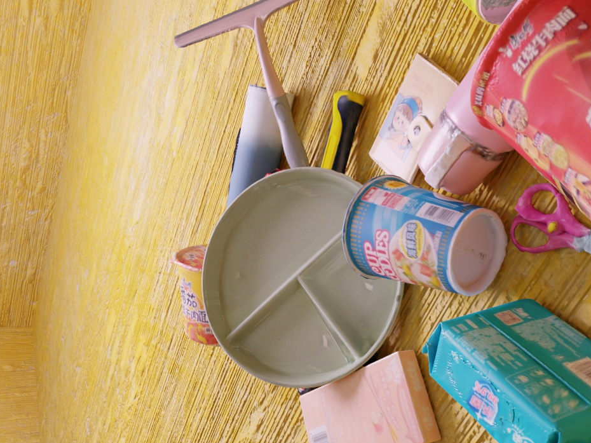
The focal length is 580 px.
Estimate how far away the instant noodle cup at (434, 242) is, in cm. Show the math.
Opposite edges: (345, 212), (500, 267)
Real size ≈ 13.9 cm
Size in the image = sqrt((500 - 345)^2 + (267 - 212)^2) = 164 px
Depth = focal length * real size / size in the image = 580 * 13.9 / 164 = 49.2 cm
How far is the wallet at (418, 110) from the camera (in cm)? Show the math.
Opposite edges: (437, 66), (387, 174)
Real size ≈ 11.5 cm
Size in the image = sqrt((437 - 387)^2 + (174 - 66)^2) = 119 px
Depth = focal length * real size / size in the image = 580 * 11.5 / 119 = 56.1 cm
